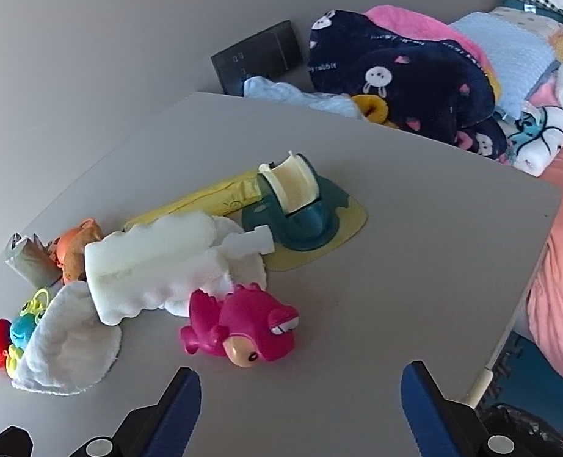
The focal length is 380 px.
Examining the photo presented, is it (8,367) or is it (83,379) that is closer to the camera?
(83,379)

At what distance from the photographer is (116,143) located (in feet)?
1.569

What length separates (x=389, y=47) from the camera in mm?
495

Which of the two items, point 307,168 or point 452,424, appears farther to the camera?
point 307,168

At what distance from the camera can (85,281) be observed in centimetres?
23.9

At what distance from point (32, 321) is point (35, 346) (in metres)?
0.058

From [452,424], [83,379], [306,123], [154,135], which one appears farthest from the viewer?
[154,135]

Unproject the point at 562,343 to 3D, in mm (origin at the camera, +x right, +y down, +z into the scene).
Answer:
(593, 223, 601)

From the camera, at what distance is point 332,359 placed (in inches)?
7.53

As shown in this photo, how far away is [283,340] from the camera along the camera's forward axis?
18.3cm

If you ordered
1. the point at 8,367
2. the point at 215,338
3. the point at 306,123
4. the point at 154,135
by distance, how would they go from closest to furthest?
the point at 215,338, the point at 8,367, the point at 306,123, the point at 154,135

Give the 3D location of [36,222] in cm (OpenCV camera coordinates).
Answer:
(-31.6, -1.8, 40.9)

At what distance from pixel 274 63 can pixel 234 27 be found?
10.1cm

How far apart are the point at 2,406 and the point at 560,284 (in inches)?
32.37

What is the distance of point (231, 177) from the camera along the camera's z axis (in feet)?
1.007

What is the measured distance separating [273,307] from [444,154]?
0.198 m

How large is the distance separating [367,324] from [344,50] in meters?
0.471

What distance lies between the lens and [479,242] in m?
0.217

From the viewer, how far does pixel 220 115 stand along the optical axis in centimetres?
43.9

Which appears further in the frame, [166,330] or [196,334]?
[166,330]

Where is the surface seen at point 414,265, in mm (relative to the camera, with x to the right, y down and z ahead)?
(82, 22, 219)

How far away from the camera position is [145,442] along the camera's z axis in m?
0.072

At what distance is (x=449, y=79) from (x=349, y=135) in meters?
0.220
